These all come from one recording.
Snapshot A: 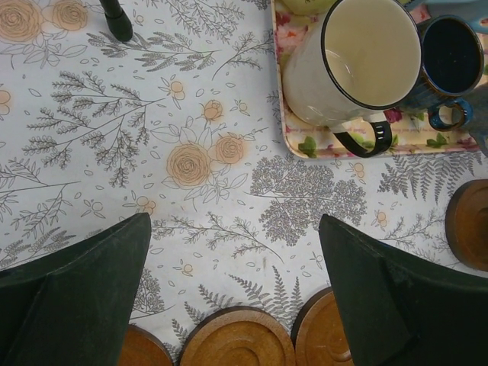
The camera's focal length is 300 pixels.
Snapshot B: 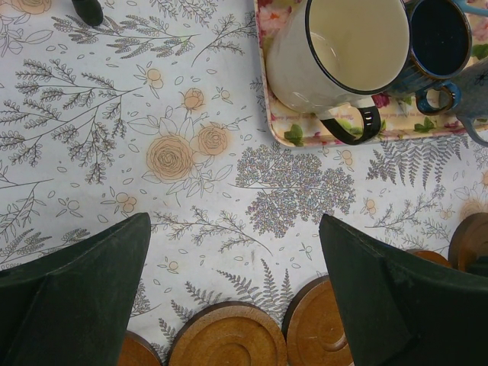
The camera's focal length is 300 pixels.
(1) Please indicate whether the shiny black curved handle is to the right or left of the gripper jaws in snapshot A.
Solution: Right
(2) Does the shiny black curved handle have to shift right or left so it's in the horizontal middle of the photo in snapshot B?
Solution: Left
